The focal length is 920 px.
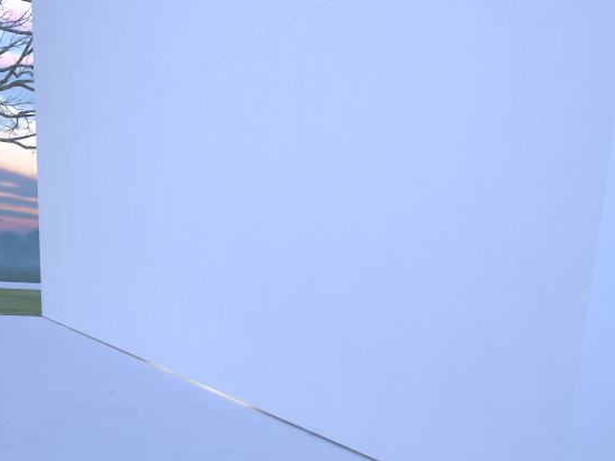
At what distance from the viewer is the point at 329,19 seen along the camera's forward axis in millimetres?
3413

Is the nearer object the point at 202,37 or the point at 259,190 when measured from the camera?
the point at 259,190

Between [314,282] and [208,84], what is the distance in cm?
147

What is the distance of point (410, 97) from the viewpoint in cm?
288

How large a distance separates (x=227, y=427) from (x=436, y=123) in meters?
1.31

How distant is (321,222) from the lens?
336 centimetres

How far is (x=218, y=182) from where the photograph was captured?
437cm

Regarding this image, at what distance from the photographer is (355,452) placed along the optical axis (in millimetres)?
3007

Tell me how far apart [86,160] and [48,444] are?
4375 millimetres

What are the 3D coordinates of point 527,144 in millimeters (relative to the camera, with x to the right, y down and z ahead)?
(510, -179, 2349)

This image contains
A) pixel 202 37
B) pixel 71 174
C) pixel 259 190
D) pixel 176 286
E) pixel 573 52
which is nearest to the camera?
pixel 573 52

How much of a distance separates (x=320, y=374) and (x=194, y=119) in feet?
6.01

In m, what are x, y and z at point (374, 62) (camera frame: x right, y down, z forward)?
(0.20, -0.46, 3.10)

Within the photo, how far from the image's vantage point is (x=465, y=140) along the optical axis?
2.59m

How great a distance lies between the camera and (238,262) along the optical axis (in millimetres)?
4096

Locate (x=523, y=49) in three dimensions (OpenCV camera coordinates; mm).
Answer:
(497, -384, 2414)

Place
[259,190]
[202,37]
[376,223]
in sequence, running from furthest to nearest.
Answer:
[202,37] → [259,190] → [376,223]

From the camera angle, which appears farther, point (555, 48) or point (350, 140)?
point (350, 140)

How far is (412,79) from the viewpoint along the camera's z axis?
2.88 meters

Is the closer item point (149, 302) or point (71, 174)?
point (149, 302)

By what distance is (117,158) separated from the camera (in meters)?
6.15

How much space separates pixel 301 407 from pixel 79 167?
4.30 metres

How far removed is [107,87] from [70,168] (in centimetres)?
134
